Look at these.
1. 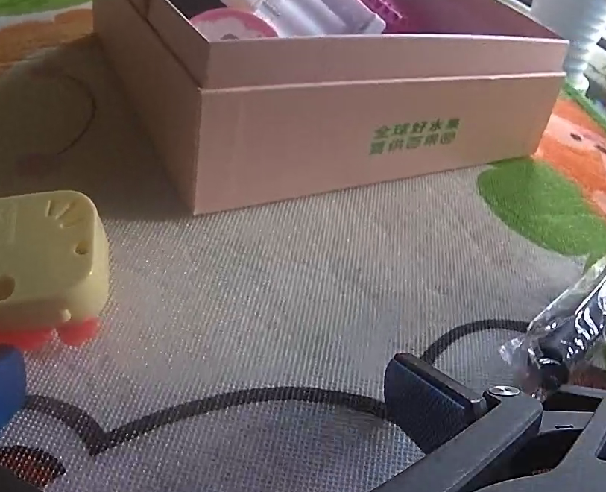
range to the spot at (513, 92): 24.6 cm.
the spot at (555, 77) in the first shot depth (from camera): 25.5 cm.
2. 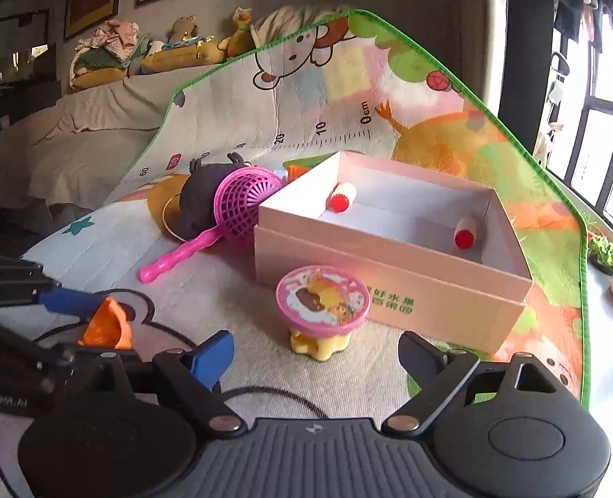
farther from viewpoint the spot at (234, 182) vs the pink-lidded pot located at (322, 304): The spot at (234, 182).
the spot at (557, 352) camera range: 18.1 cm.
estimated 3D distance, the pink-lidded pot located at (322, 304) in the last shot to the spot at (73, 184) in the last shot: 110.3 cm.
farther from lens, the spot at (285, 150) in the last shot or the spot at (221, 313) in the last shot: The spot at (285, 150) in the last shot.
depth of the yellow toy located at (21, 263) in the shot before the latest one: 13.8 cm.
